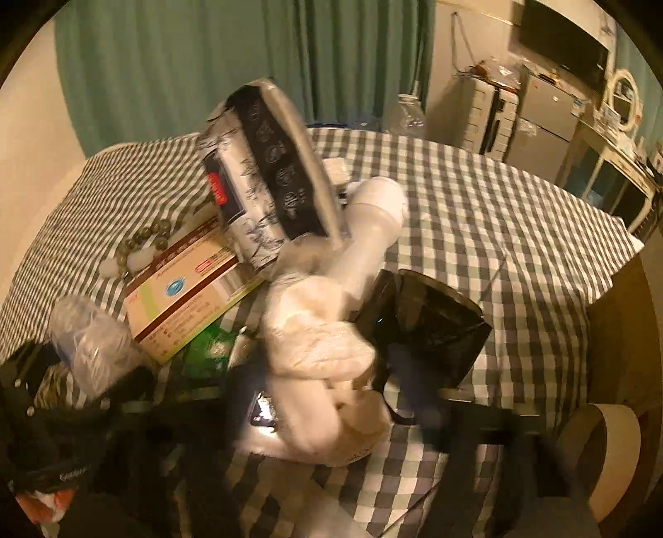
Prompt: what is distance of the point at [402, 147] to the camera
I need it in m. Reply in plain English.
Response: It's 0.262 metres away.

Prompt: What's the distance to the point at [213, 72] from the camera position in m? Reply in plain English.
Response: Approximately 0.782 metres.

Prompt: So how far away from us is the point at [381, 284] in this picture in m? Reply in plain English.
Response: The depth is 0.136 metres.

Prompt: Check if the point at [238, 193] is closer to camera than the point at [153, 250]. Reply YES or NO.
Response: YES

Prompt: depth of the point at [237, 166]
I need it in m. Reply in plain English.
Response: The camera is 0.138 metres from the point at [237, 166].

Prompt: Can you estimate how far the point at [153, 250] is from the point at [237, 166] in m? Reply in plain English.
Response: Approximately 0.132 metres.

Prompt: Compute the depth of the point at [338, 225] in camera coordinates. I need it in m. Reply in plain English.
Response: 0.130 metres.

